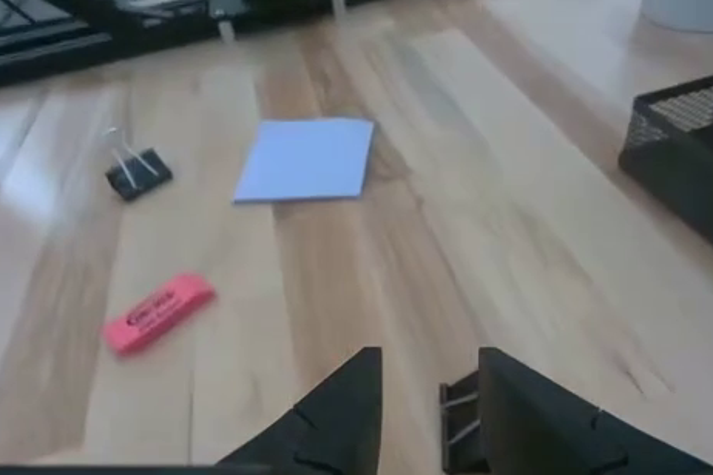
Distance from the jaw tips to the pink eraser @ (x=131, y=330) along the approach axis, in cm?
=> Estimated 10.3 centimeters.
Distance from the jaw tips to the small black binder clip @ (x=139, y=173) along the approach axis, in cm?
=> Estimated 21.2 centimeters.
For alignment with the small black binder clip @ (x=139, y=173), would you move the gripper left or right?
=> Looks like left.
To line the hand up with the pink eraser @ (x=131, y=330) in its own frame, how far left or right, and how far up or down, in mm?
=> You'd move 122 millimeters left and 44 millimeters down.
